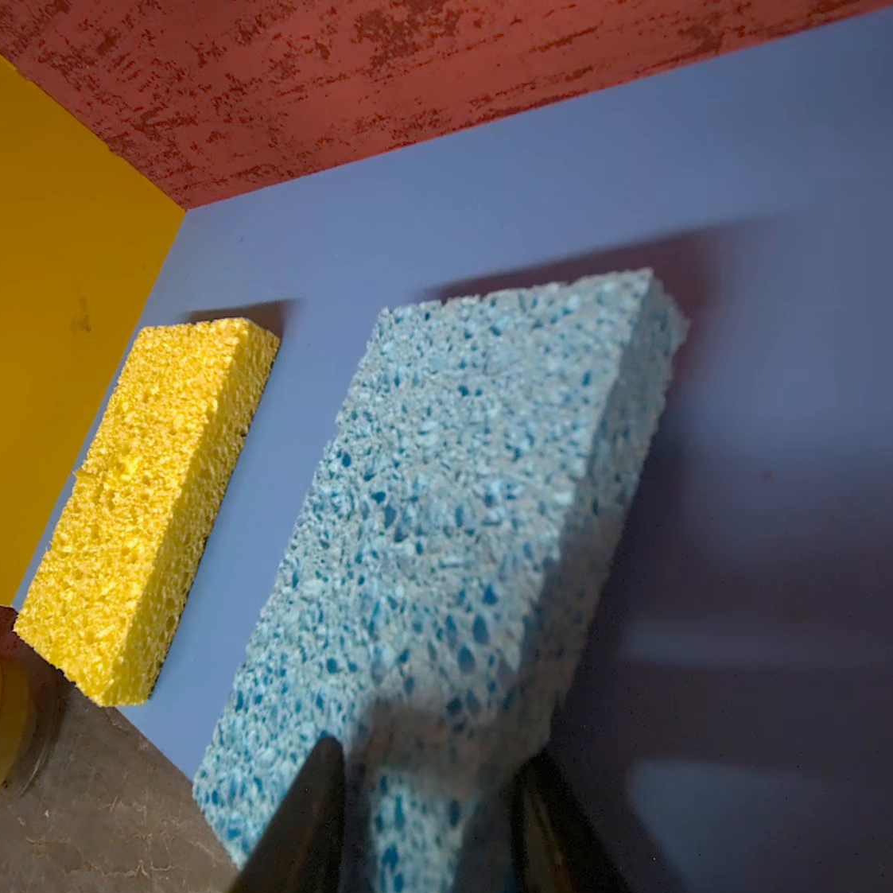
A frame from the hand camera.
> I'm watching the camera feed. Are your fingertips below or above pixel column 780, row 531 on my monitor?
below
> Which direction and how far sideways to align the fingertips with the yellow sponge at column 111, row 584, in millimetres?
left: 96 mm
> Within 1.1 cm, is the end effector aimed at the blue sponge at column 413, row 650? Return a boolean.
false
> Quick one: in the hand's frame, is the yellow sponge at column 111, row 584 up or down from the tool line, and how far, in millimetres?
down: 23 mm
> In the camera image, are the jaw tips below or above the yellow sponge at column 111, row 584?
below
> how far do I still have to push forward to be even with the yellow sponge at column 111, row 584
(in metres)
approx. 0.077 m
